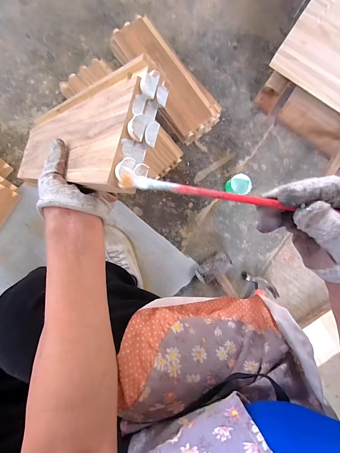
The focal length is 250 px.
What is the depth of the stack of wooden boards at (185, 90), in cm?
74.9
